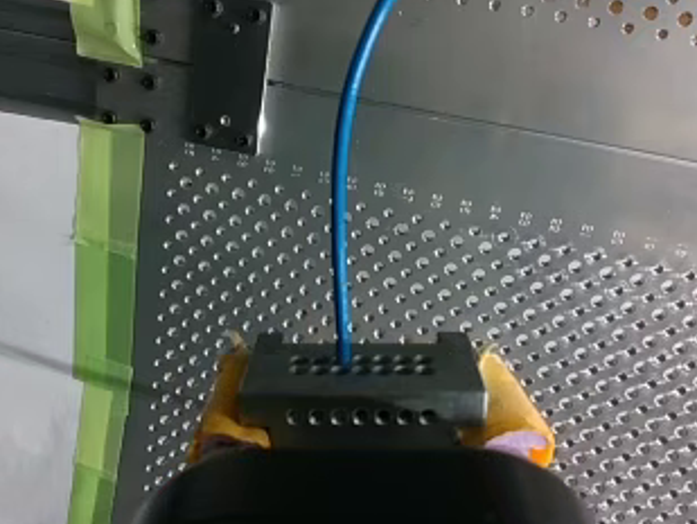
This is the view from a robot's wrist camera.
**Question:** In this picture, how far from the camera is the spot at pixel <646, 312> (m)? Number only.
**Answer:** 0.455

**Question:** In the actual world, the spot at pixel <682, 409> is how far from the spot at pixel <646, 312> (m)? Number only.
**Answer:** 0.076

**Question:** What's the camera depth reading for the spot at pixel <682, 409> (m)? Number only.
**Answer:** 0.468

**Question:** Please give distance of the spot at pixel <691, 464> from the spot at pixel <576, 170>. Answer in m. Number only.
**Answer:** 0.227

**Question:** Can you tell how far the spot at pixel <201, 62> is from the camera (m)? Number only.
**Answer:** 0.464

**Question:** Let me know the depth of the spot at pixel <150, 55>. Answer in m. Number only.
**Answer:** 0.473

